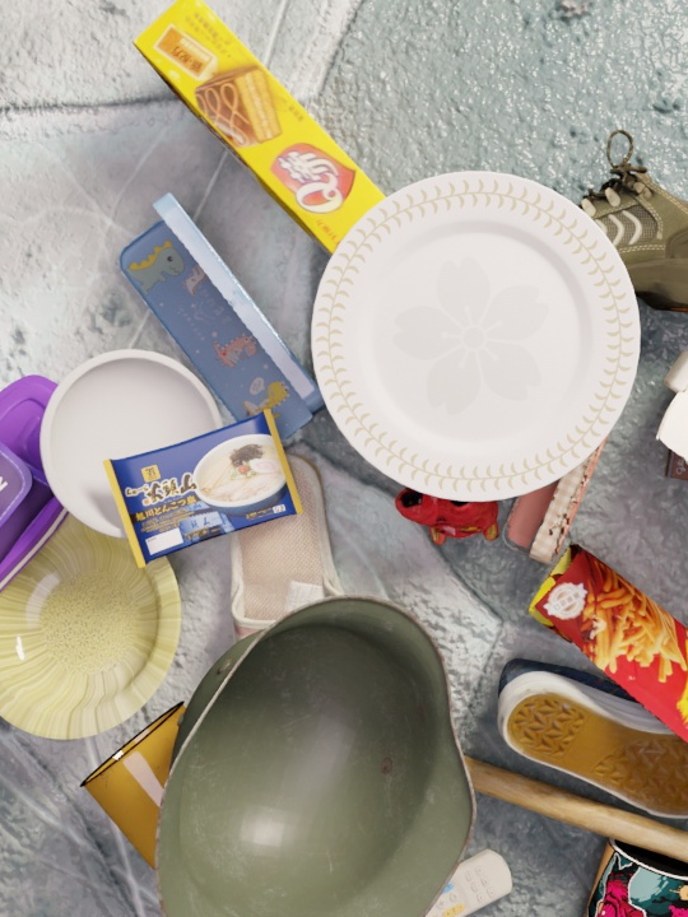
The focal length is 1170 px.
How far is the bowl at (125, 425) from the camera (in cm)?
93.4
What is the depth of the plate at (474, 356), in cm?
86.9
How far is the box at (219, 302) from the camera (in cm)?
93.6
